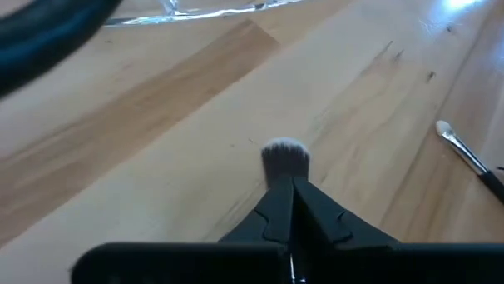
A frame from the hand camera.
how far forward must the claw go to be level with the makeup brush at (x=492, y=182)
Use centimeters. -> 4.0 cm
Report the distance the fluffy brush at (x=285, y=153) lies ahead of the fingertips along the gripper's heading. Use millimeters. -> 22 mm
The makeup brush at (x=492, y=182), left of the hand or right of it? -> right
